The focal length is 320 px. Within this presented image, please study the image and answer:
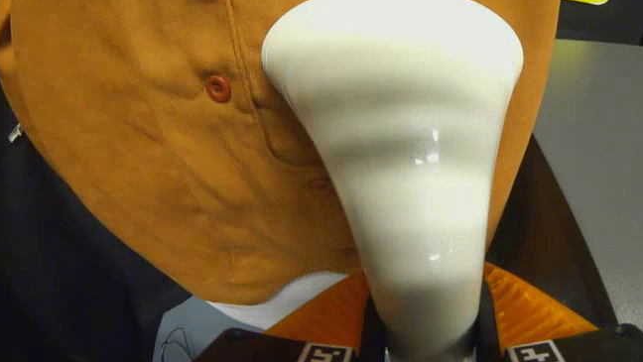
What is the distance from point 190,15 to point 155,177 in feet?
0.38

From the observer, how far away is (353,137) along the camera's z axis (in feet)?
0.34

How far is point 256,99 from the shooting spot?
14.4 cm

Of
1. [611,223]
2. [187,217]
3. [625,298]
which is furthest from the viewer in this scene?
[187,217]

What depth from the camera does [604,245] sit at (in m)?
0.10

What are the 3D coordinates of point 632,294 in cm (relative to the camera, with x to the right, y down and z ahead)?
(12.3, 6.7, 8.4)

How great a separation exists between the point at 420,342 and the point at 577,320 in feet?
0.18

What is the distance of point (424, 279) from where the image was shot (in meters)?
0.10

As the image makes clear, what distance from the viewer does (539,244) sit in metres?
0.16

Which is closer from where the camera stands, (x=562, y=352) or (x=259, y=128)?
(x=562, y=352)

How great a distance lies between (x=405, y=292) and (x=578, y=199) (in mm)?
104

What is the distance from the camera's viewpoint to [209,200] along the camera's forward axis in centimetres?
20.0

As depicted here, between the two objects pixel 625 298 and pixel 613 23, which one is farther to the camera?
pixel 613 23

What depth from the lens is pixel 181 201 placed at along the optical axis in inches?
8.13

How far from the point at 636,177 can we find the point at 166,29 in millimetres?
262

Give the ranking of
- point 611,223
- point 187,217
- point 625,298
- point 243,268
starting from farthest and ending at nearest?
1. point 243,268
2. point 187,217
3. point 611,223
4. point 625,298

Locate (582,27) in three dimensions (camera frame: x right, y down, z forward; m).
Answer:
(0.577, -0.400, 0.481)

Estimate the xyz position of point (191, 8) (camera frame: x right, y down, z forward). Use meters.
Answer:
(-0.065, -0.079, 0.116)

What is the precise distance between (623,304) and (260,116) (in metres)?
0.19

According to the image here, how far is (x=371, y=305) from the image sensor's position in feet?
0.38

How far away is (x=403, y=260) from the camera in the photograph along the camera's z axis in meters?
0.10

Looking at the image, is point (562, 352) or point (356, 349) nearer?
point (562, 352)

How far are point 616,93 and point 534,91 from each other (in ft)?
0.42
